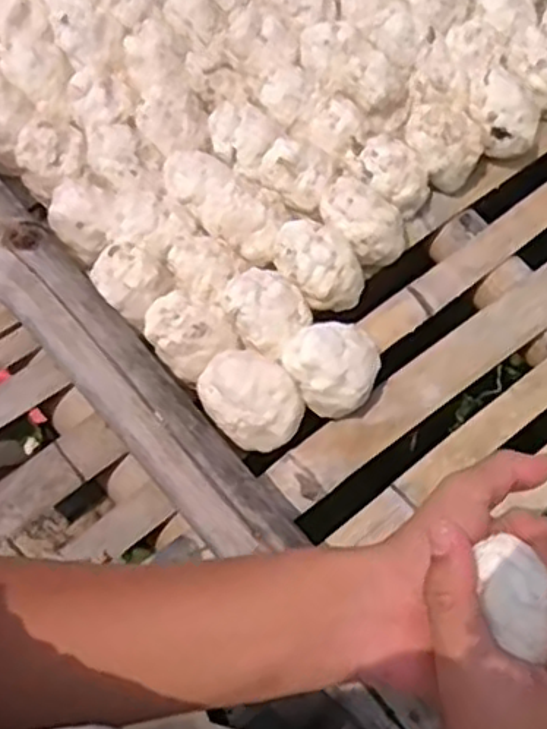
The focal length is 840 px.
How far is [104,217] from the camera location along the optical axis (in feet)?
2.264

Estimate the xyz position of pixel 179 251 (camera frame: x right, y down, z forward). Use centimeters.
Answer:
(-7.4, -9.0, 67.4)

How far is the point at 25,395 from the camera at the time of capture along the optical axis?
2.257ft

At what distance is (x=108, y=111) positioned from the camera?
0.734m

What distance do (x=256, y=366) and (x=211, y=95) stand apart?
10.69 inches

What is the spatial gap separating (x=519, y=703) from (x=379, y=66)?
1.869 feet

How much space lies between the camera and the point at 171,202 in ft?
2.326

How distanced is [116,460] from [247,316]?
6.19 inches

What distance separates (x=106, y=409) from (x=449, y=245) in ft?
1.159

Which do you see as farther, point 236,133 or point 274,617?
point 236,133

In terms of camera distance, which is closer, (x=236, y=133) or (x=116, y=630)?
(x=116, y=630)

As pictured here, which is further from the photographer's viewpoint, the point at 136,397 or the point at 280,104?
the point at 280,104

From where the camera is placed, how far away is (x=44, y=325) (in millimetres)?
626

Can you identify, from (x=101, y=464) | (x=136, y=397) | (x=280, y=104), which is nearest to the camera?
(x=136, y=397)

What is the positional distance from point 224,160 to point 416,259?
192 millimetres

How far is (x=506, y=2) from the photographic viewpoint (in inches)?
30.92

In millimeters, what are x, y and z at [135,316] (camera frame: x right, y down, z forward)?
(-106, -37, 658)

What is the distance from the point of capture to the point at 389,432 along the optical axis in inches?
26.19

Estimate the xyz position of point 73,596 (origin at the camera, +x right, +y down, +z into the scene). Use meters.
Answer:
(-0.090, 0.105, 0.387)

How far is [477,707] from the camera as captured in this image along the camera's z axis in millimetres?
327

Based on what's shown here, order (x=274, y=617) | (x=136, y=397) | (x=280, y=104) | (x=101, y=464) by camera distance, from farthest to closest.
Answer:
(x=280, y=104)
(x=101, y=464)
(x=136, y=397)
(x=274, y=617)

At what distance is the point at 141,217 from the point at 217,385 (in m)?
0.161

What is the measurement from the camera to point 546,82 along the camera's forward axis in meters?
0.747
